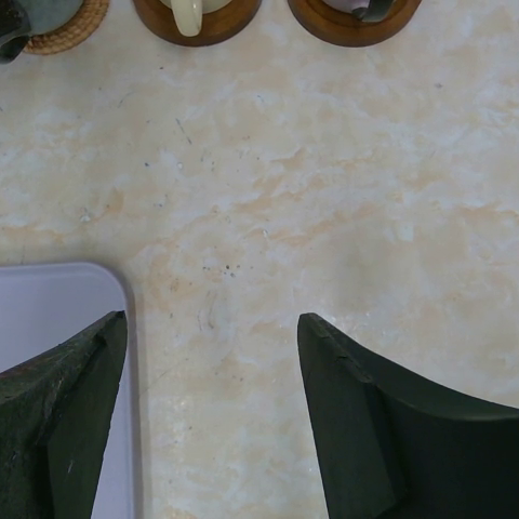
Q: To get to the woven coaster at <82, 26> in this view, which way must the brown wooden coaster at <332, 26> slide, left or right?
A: left
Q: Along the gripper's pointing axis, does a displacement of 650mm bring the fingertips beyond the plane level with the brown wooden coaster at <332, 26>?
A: yes
